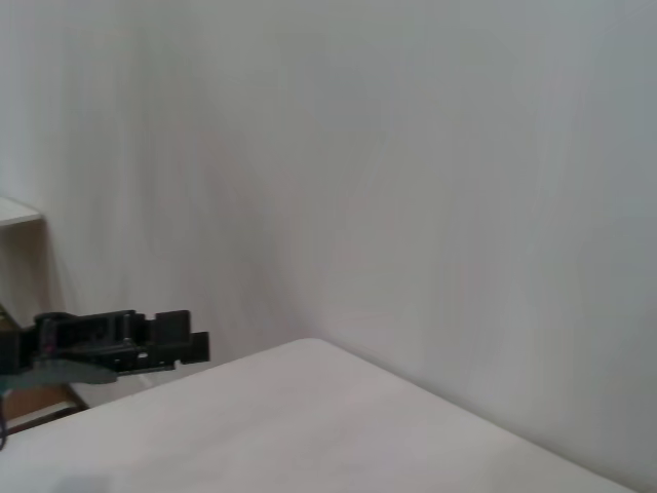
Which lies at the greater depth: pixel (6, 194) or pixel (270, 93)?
Pixel (6, 194)
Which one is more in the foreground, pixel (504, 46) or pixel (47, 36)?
Pixel (504, 46)
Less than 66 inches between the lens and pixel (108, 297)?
Yes
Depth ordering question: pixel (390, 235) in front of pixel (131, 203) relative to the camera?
Yes
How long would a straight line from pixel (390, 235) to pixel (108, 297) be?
Approximately 33.3 inches
